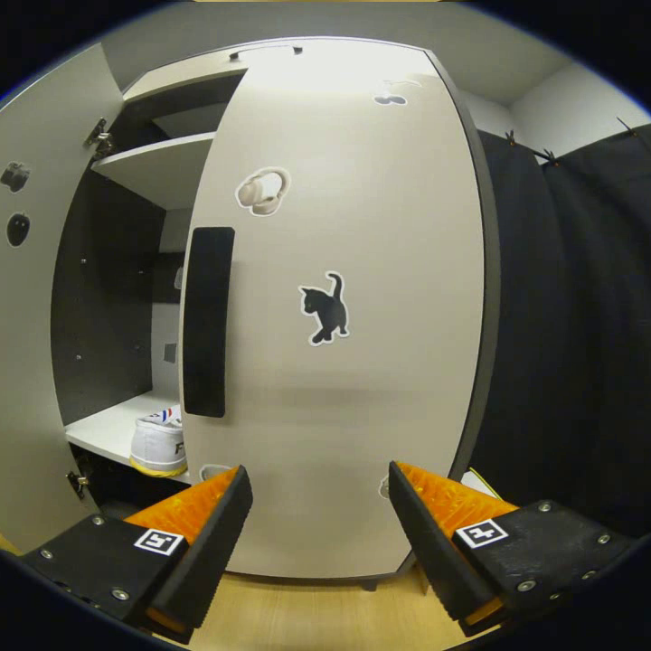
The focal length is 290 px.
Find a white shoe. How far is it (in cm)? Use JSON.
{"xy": [155, 446], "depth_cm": 25.0}
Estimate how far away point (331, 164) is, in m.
0.207
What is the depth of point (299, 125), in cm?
20.5
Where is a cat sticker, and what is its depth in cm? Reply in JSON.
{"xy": [325, 306], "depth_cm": 21.5}
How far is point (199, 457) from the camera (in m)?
0.224
